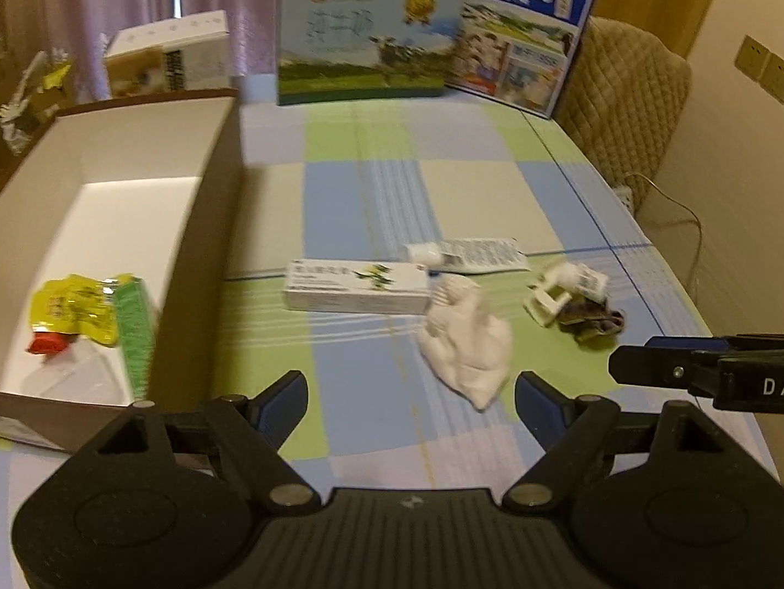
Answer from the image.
If this photo were rotated a quarter turn anticlockwise, which part would the small white bottle at <581, 279> end up in, bottom or top?
top
To help someone find the green packet at <134, 331>, should I tell them to look right of the white tube in the image?
no
Looking from the camera, where would a wedge on the green packet at <134, 331> stop it from drifting sideways into the white tube, left or right?
right
